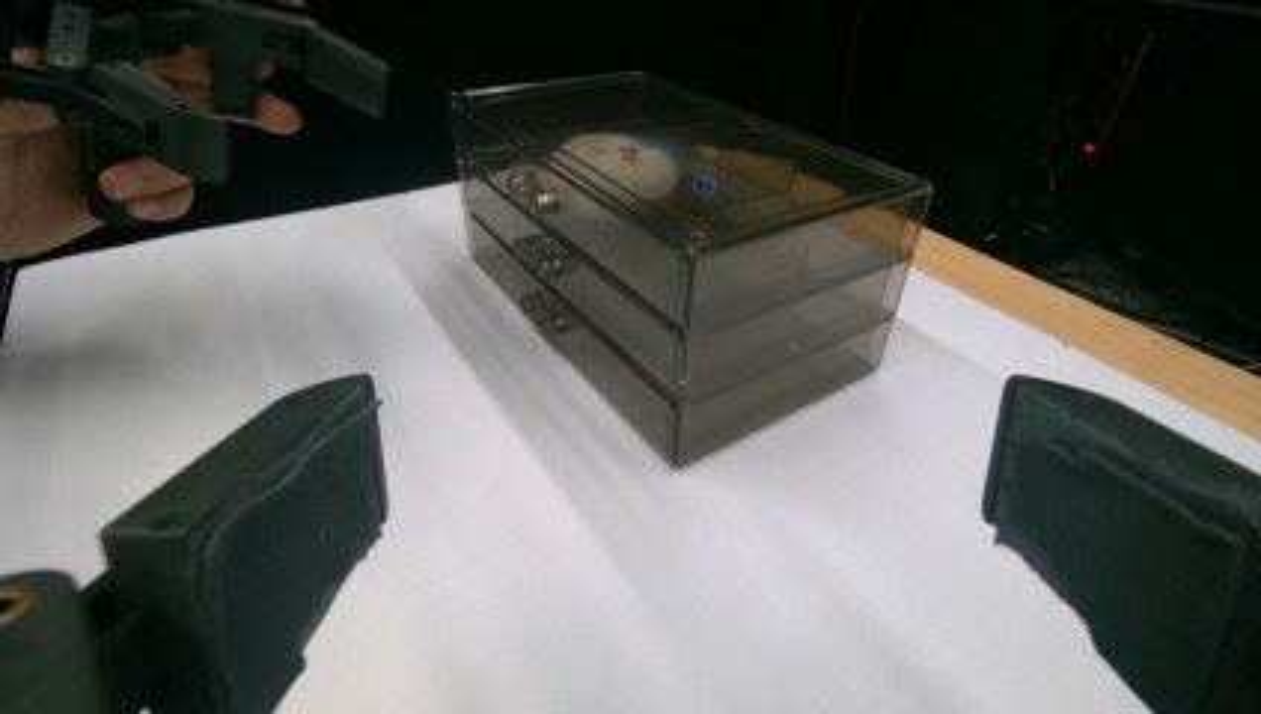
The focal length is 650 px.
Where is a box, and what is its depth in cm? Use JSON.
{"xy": [694, 239], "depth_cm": 22.6}
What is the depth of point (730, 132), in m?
0.375
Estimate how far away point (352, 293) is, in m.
0.397
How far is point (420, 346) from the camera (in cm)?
35.3
